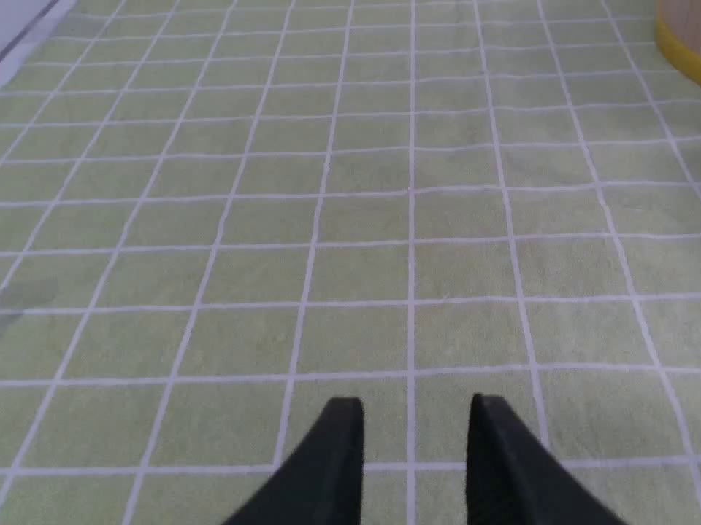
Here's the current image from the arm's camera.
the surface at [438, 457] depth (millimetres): 234
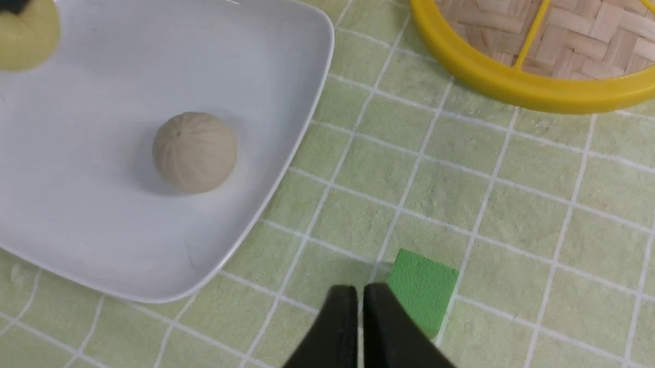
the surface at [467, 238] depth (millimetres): 302
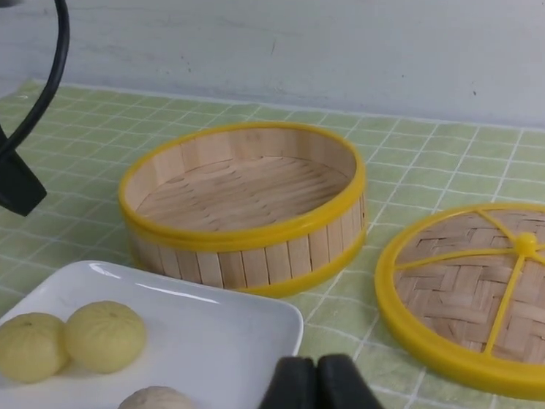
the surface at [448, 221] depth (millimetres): 561
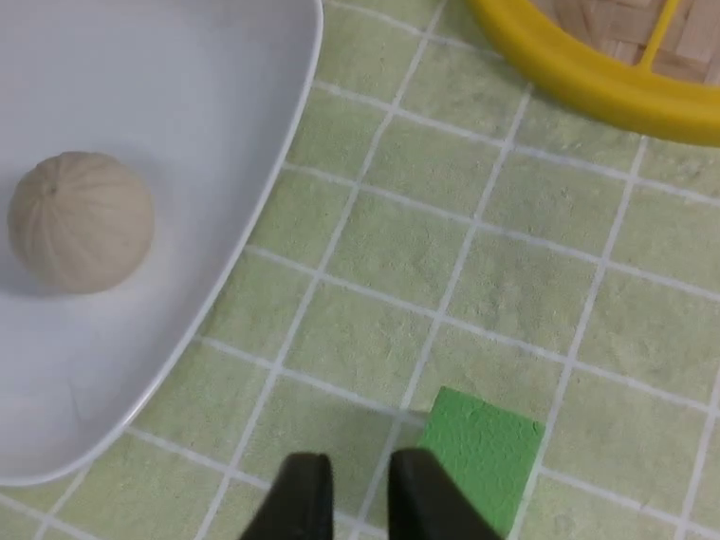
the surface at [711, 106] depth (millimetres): 330
